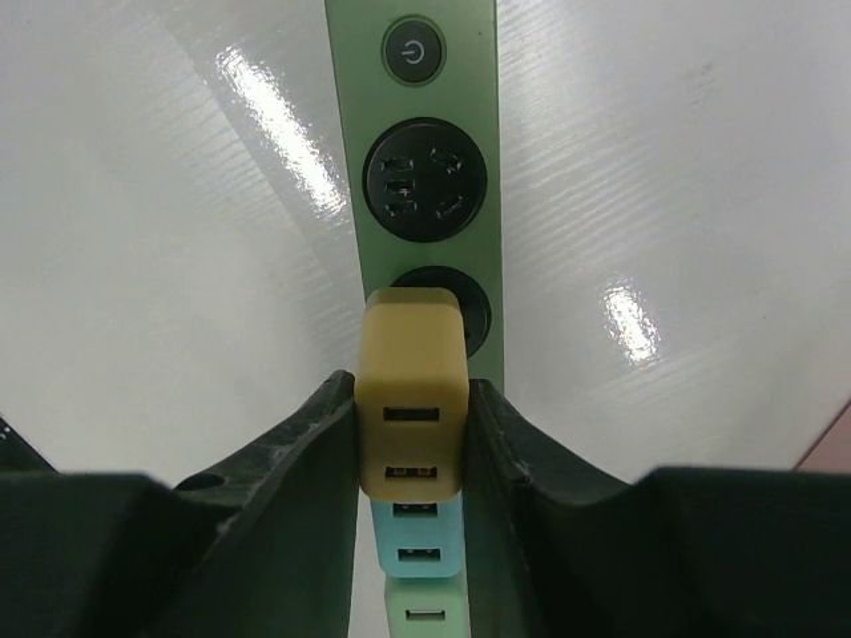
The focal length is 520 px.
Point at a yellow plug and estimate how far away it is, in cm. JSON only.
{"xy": [412, 386], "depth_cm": 12.1}
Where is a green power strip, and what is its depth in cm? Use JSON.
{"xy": [415, 60], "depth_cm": 14.0}
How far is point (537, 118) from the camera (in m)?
0.174
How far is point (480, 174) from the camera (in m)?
0.153
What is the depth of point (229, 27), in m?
0.164
